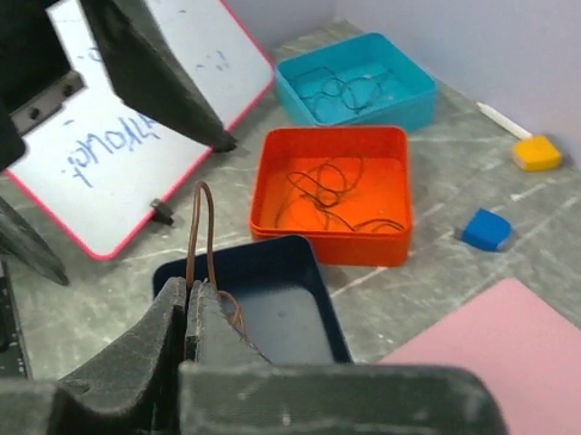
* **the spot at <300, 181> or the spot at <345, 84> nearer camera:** spot at <300, 181>
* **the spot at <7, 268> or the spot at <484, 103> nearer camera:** spot at <7, 268>
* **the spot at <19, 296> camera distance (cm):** 62.8
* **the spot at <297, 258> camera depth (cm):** 61.1
